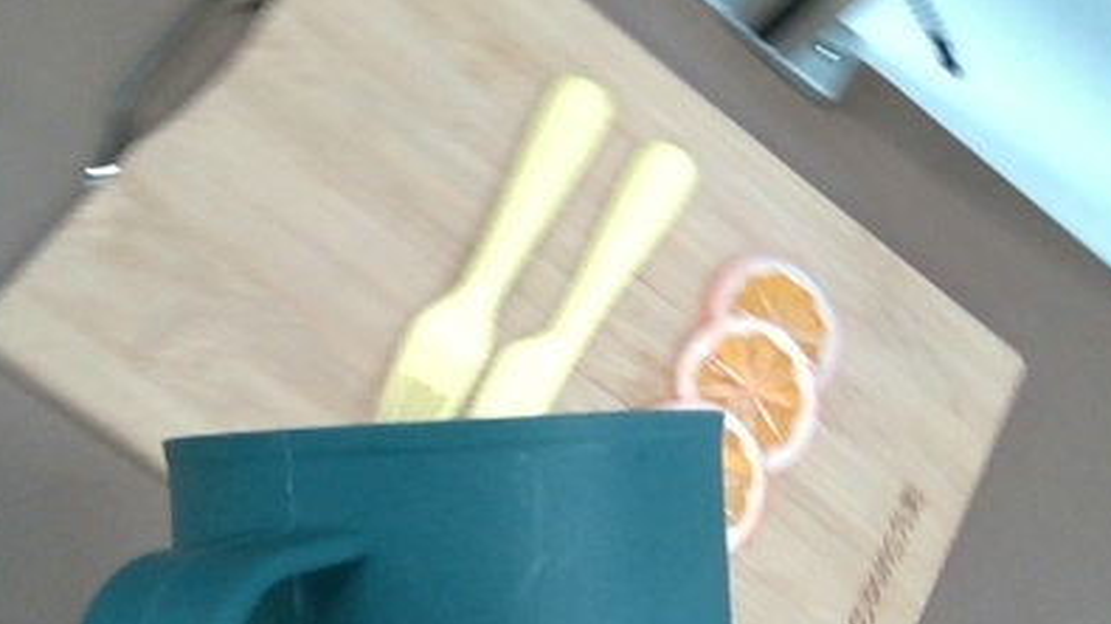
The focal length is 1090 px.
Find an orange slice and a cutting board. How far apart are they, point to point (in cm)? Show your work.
Orange slice: pixel (741, 366), depth ≈ 40.1 cm
Cutting board: pixel (234, 285), depth ≈ 35.1 cm
Difference in the image plane ≈ 17.5 cm
Depth difference = 40.1 − 35.1 = 5.0 cm
Distance = √(difference in the image plane² + depth difference²) = √(17.5² + 5.0²) = 18.2 cm
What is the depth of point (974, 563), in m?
0.449
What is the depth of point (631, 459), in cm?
12.0
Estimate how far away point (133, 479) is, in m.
0.343
